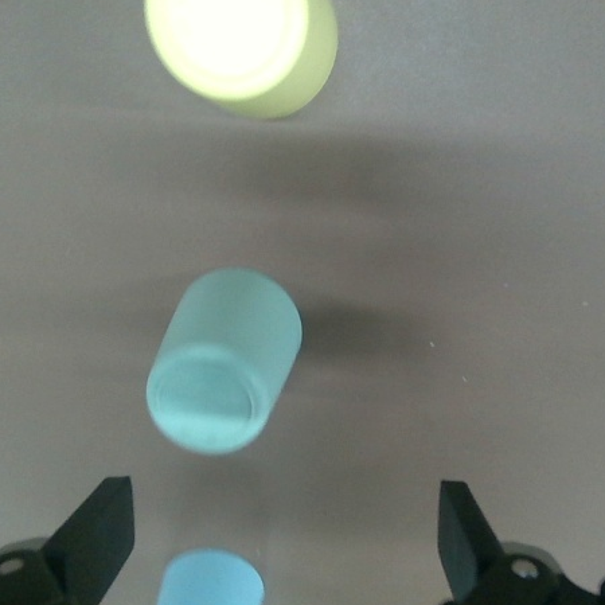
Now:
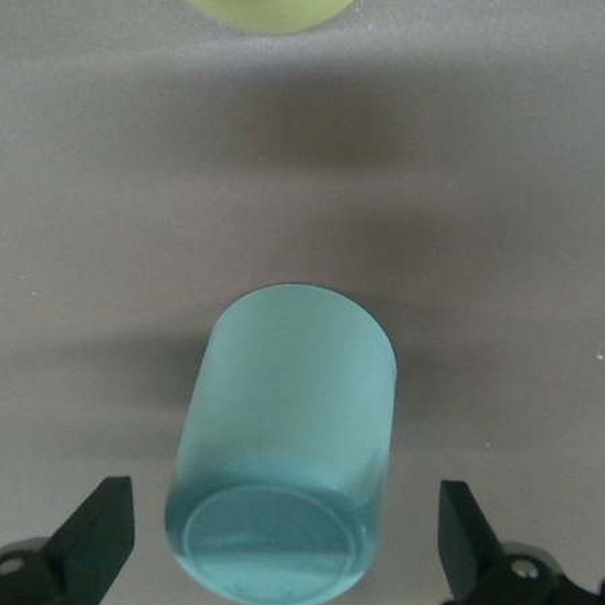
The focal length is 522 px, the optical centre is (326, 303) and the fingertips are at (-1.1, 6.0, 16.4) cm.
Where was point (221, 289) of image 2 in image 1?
[193, 267]
